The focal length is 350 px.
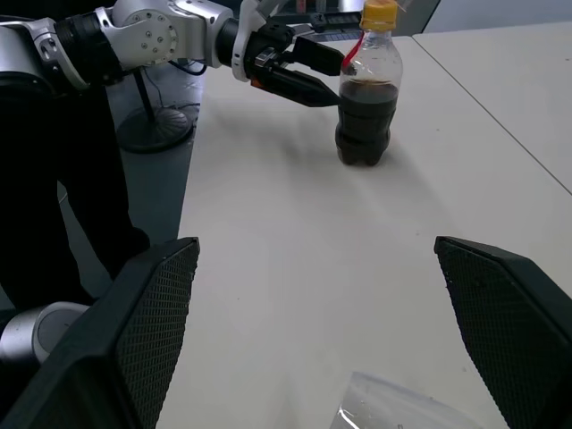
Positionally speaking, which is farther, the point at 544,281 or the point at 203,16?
the point at 203,16

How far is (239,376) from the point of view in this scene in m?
0.228

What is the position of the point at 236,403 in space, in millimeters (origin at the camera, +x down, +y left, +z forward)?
(117, 27, 217)

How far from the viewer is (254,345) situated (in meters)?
0.242

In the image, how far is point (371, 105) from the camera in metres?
0.338

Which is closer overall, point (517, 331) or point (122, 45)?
point (517, 331)

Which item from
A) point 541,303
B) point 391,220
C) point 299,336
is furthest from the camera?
point 391,220

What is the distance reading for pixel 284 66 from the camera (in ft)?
1.169

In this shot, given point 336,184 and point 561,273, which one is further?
point 336,184

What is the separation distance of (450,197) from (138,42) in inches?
13.35

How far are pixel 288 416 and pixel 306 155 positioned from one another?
263 mm

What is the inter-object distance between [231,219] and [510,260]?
273 millimetres

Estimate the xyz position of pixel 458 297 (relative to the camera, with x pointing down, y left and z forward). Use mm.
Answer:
(22, -46, 91)

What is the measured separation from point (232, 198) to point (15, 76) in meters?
0.221

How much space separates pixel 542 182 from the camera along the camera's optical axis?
0.344m

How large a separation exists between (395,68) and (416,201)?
12.6 cm

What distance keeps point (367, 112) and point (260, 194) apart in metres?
0.132

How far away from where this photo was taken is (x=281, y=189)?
1.170 feet

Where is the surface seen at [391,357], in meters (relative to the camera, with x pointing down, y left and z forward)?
(0.095, -0.073, 0.232)

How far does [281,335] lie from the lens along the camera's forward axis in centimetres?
24.7

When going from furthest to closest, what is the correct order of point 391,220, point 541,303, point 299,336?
point 391,220, point 299,336, point 541,303

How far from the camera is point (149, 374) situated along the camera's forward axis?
6.7 centimetres

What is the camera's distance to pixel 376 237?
0.306 metres
